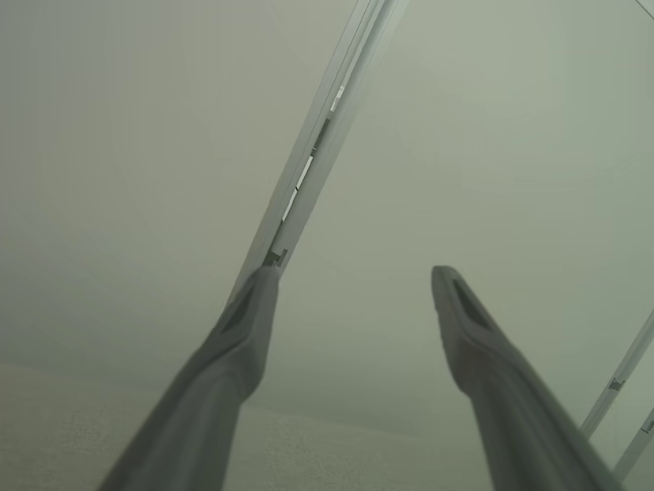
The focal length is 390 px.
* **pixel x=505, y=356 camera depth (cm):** 7.0
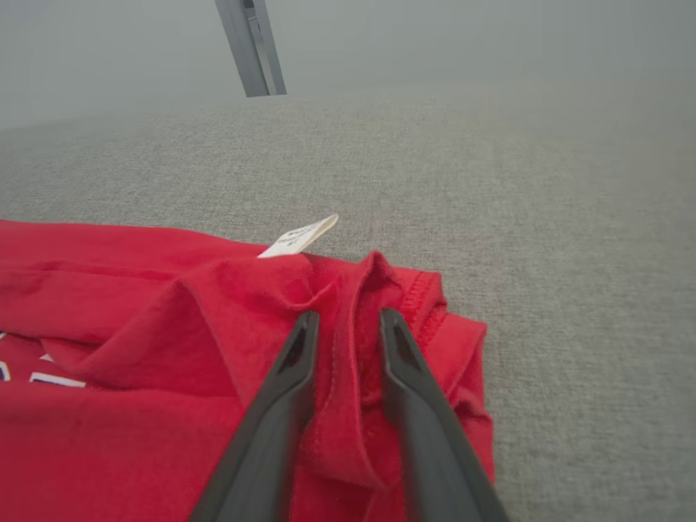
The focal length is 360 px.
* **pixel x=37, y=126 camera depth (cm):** 37.5
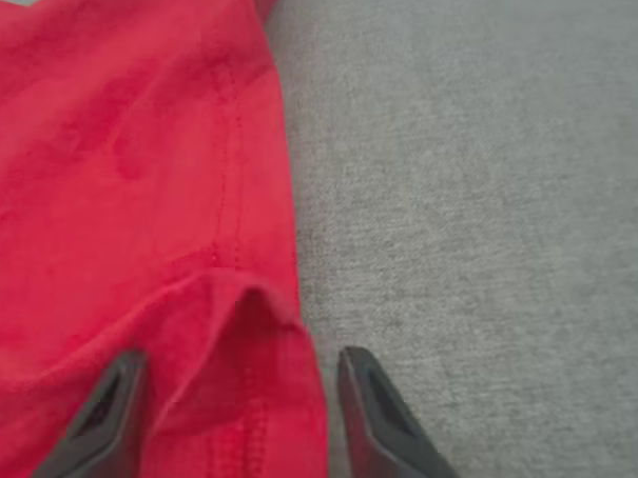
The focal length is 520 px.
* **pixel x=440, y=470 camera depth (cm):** 7.5
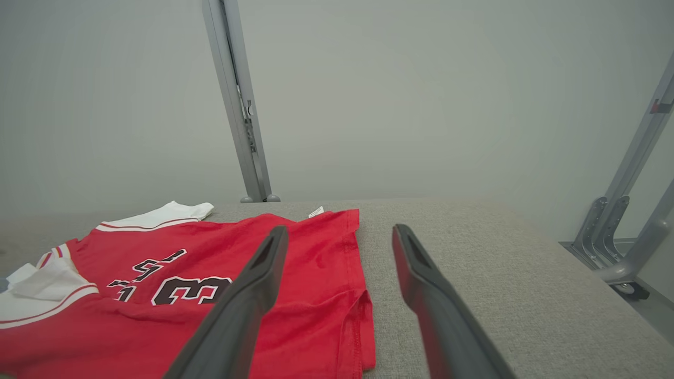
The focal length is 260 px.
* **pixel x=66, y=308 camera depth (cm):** 22.9
